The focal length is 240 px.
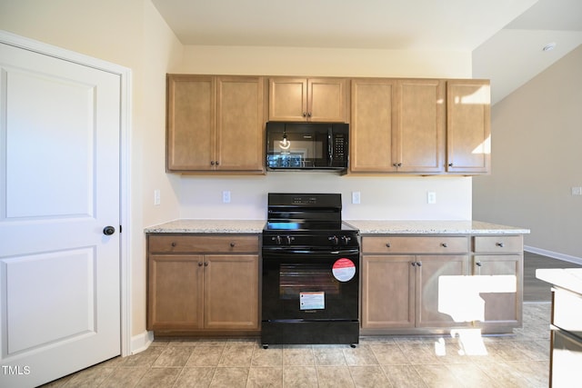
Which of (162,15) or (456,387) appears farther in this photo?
(162,15)

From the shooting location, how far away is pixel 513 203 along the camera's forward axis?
16.4ft

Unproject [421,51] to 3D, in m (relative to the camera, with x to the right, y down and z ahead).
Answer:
(1.40, -1.53, 2.54)

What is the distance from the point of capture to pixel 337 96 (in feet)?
7.31

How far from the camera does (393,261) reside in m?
1.97

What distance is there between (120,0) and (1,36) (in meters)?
0.78

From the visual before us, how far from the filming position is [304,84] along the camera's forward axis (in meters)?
2.22

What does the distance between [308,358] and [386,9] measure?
2875 mm

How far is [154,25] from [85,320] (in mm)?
2347

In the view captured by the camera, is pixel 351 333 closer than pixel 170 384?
No

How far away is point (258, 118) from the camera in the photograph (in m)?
2.21

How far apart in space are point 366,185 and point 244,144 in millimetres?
1367

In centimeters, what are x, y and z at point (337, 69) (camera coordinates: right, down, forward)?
(50, -134, 254)

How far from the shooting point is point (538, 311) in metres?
2.45

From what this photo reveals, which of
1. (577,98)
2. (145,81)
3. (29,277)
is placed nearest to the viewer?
(29,277)

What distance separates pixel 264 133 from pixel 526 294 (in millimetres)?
3613

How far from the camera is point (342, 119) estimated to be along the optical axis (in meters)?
2.22

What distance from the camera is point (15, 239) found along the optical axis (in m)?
1.46

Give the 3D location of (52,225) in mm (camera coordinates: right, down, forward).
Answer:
(-1563, 208, 1545)

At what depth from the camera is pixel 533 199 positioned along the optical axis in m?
4.64

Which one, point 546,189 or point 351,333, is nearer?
point 351,333

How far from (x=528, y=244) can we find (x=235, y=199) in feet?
19.4

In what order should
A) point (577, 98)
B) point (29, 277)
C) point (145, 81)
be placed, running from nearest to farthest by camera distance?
point (29, 277)
point (145, 81)
point (577, 98)
